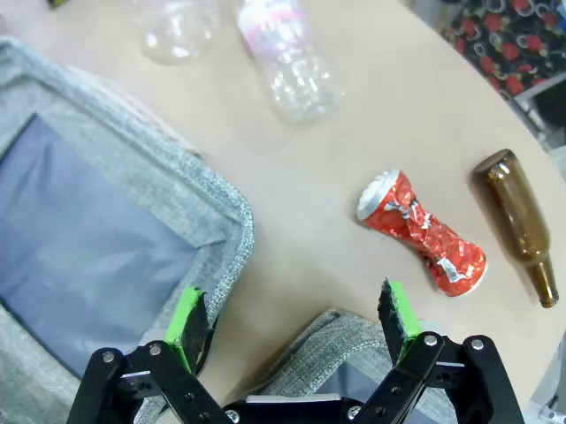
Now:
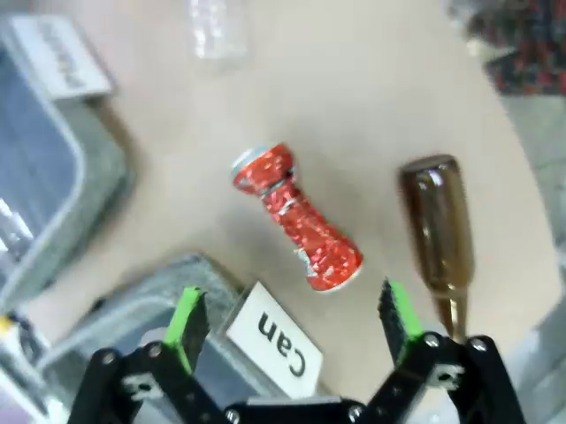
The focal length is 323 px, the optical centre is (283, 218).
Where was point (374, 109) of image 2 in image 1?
[436, 135]
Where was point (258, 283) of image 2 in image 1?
hidden
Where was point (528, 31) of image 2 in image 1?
[467, 56]
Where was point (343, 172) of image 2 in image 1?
[433, 192]
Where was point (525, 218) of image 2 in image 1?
[551, 190]
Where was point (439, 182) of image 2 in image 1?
[507, 171]
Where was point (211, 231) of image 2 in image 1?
[341, 281]
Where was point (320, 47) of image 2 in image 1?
[382, 91]
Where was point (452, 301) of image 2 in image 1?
[541, 264]
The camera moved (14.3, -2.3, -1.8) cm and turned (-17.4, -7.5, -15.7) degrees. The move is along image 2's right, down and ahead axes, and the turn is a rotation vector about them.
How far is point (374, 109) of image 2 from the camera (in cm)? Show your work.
Same point in image 1: (436, 135)
Lens distortion: too large to triangulate
Depth: about 26.1 cm
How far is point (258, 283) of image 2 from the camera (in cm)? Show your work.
Same point in image 1: hidden, so can't triangulate
Depth: about 29.0 cm
